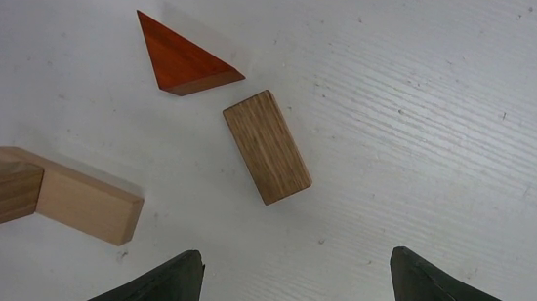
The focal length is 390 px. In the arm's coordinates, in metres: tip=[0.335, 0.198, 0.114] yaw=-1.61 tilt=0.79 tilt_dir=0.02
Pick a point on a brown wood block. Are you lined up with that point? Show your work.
Brown wood block: at (19, 179)
Where the gripper would land if it went straight down: (311, 225)
Gap right in the picture ~ -0.164 m
Gap up in the picture ~ 0.031 m
Picture right, in the arm's axes = (cos(yaw), sin(yaw)) = (cos(-1.61), sin(-1.61)) = (-0.039, -0.999)
Picture up, in the arm's axes = (-sin(yaw), cos(yaw)) = (0.999, -0.039)
Move = gap right * picture right + gap up * picture up = -0.164 * (-0.039, -0.999) + 0.031 * (0.999, -0.039) = (0.037, 0.163) m
Goal = tip + move = (0.335, 0.198) + (0.037, 0.163) = (0.372, 0.361) m
Length of the move = sqrt(0.037**2 + 0.163**2) = 0.167 m
Lined up (within 0.02 m)? 0.167 >= 0.02, so no
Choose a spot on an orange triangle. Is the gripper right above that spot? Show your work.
Orange triangle: at (185, 69)
Where the gripper would land if it went straight down: (311, 225)
Gap right in the picture ~ -0.062 m
Gap up in the picture ~ 0.087 m
Picture right, in the arm's axes = (cos(yaw), sin(yaw)) = (cos(-1.61), sin(-1.61)) = (-0.039, -0.999)
Picture up, in the arm's axes = (-sin(yaw), cos(yaw)) = (0.999, -0.039)
Move = gap right * picture right + gap up * picture up = -0.062 * (-0.039, -0.999) + 0.087 * (0.999, -0.039) = (0.089, 0.059) m
Goal = tip + move = (0.335, 0.198) + (0.089, 0.059) = (0.424, 0.257) m
Length of the move = sqrt(0.089**2 + 0.059**2) = 0.107 m
Lined up (within 0.02 m)? 0.107 >= 0.02, so no
